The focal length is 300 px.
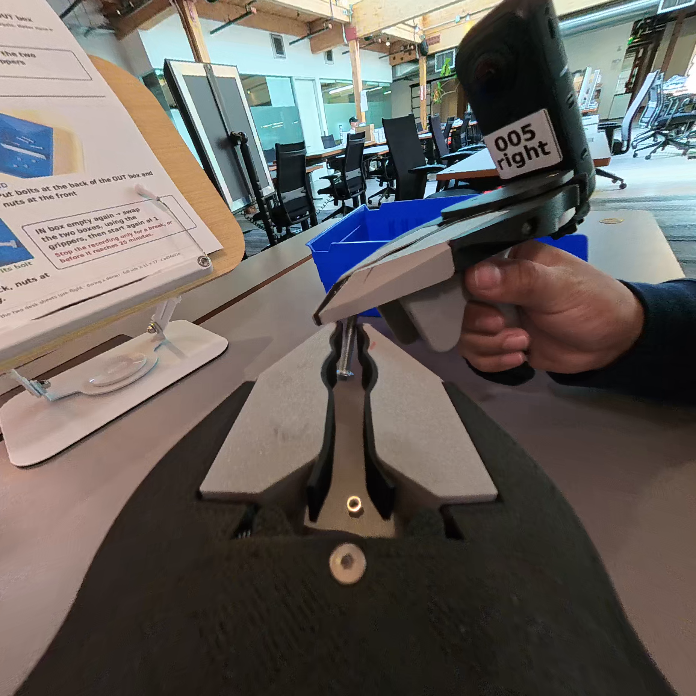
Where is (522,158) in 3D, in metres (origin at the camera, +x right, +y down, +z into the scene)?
(0.105, -0.113, 0.182)

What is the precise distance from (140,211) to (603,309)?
0.386 metres

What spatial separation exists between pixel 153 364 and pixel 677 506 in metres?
0.482

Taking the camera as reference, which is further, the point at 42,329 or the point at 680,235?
the point at 680,235

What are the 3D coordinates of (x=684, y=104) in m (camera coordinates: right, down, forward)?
(4.699, -3.390, 4.208)

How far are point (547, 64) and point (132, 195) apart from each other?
0.340 m

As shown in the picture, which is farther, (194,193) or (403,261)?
(194,193)

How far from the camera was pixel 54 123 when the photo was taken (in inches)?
10.66

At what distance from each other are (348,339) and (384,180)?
506.9 cm

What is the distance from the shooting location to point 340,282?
0.150m

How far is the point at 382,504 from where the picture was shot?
18.8 cm

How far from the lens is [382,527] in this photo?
0.186 m

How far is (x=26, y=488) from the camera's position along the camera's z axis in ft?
0.836

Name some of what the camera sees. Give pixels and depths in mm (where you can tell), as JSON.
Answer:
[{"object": "white stand", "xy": [107, 382], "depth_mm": 350}, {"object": "silver bolt", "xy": [347, 351]}, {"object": "blue bin", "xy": [365, 242]}]

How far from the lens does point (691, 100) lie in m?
4.137

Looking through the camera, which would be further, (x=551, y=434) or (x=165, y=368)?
(x=165, y=368)

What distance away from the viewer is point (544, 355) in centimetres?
20.3

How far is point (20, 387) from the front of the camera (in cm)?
39.7
